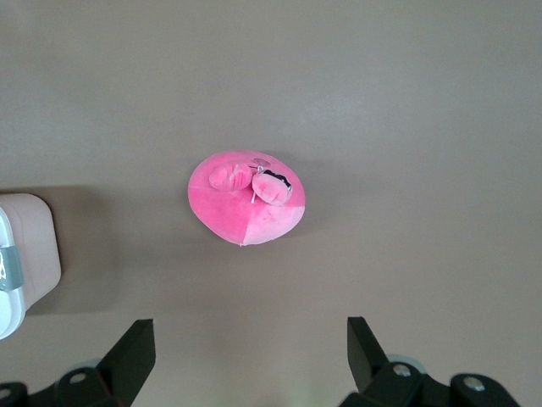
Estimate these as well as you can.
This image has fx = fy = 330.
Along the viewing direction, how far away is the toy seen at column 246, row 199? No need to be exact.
roughly 456 mm

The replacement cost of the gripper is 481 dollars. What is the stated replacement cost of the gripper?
The stated replacement cost of the gripper is 481 dollars.

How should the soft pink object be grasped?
It should be grasped gently around its sides, as it is soft and may deform under pressure.

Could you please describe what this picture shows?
The picture shows a round pink plush item lying on a plain surface, with part of a pale container with a blue-grey clasp at the left edge and two black gripper fingers at the bottom.

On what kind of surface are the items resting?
The items are resting on a plain, smooth, greyish surface.

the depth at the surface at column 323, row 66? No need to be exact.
roughly 560 mm

